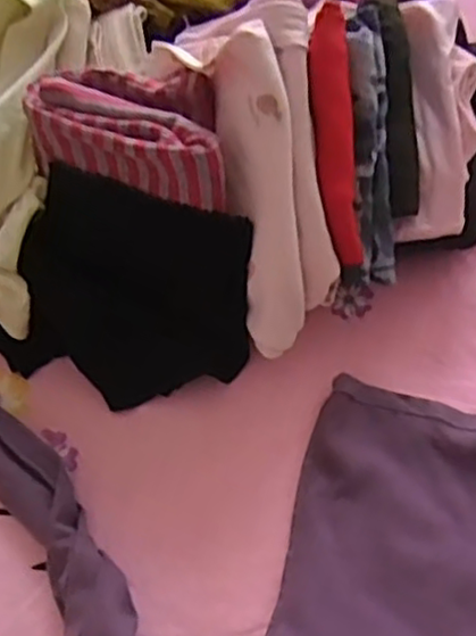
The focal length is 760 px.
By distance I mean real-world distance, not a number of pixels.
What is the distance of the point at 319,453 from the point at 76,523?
0.731ft

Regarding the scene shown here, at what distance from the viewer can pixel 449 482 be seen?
657 millimetres

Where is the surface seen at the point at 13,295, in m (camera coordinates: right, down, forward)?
(-0.196, -0.015, 0.694)

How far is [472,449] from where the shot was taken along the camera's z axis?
2.184ft

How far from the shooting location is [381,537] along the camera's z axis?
639mm

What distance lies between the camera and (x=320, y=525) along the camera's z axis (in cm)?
64.5

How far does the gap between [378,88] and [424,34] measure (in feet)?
0.27

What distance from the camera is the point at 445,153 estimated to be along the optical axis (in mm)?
714

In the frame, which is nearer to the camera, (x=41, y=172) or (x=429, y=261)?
(x=41, y=172)

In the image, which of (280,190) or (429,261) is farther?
(429,261)

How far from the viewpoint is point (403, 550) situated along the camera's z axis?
0.63 metres

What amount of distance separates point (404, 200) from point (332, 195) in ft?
0.26

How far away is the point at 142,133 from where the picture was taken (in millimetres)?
638

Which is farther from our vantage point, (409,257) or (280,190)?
(409,257)

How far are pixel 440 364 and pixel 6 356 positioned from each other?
422 mm

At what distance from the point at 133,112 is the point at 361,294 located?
27.2cm

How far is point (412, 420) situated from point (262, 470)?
14.6cm

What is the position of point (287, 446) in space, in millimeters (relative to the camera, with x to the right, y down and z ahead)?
(47, 121, 690)

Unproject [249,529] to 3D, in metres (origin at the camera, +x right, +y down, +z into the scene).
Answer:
(0.011, 0.192, 0.662)

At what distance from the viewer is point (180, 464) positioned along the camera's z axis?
0.69m

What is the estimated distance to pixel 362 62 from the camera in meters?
0.67
